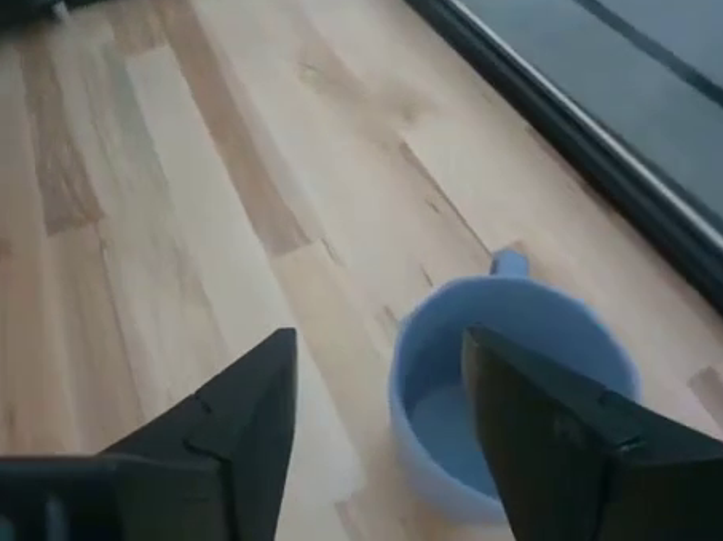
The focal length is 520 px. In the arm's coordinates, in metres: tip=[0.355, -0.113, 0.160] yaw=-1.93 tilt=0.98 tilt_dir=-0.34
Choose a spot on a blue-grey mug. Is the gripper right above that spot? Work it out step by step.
Blue-grey mug: pixel (441, 415)
Spot straight below the gripper: (358, 501)
Offset right in the picture ≈ 0.045 m
Offset up in the picture ≈ 0.042 m
Picture right, in the arm's axes = (cos(yaw), sin(yaw)) = (cos(-1.93), sin(-1.93)) = (-0.352, -0.936)
Picture up, in the arm's axes = (-sin(yaw), cos(yaw)) = (0.936, -0.352)
Move = offset right × picture right + offset up × picture up = 0.045 × (-0.352, -0.936) + 0.042 × (0.936, -0.352) = (0.023, -0.057) m
Goal = tip + move = (0.355, -0.113) + (0.023, -0.057) = (0.378, -0.170) m
Length of the move = √(0.023² + (-0.057)²) = 0.061 m
Lined up (within 0.02 m)? 0.061 ≥ 0.02, so no
